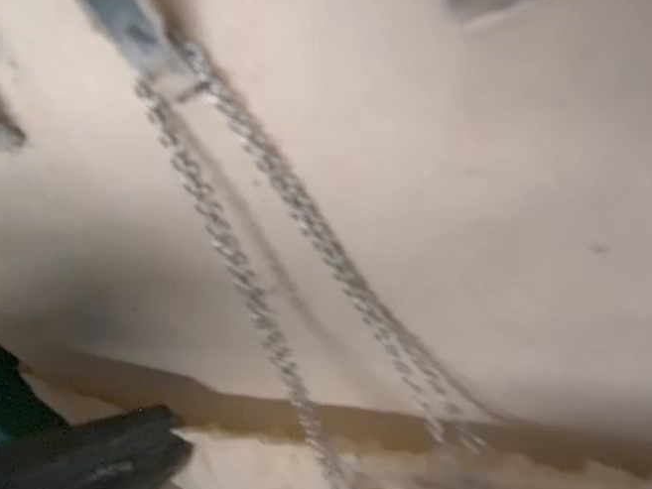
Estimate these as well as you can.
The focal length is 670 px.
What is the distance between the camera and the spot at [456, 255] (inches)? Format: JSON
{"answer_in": 3.8}

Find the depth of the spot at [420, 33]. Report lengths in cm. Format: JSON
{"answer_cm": 7.3}

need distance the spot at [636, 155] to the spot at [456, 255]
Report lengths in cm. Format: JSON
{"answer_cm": 2.8}

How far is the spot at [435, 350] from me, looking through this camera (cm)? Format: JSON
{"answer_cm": 11.5}

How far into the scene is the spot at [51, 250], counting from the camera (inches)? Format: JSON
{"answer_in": 5.2}

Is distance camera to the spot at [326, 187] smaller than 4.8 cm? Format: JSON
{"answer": false}

